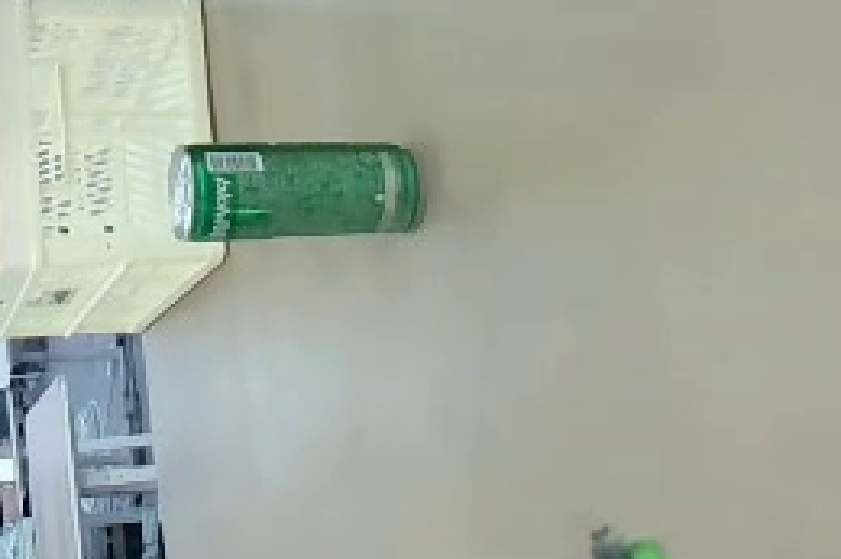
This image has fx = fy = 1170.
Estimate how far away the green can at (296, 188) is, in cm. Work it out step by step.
Physical span ≈ 4.9 cm
Endpoints: (295, 143), (298, 233)
Apparent span = √((298 - 295)² + (233 - 143)²) = 90 px
Depth = focal length · physical span / apparent span = 1170 · 4.9 / 90 = 63.7 cm
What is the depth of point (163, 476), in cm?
123.9
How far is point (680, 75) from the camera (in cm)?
43.4
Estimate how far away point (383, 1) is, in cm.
68.6
